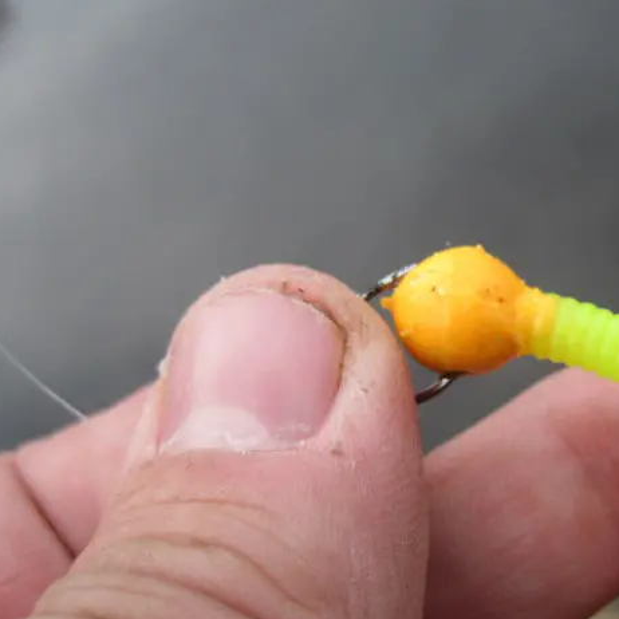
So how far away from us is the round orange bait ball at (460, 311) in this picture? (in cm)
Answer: Approximately 12.8cm.
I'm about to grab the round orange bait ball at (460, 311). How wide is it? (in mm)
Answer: I'd say 12mm.
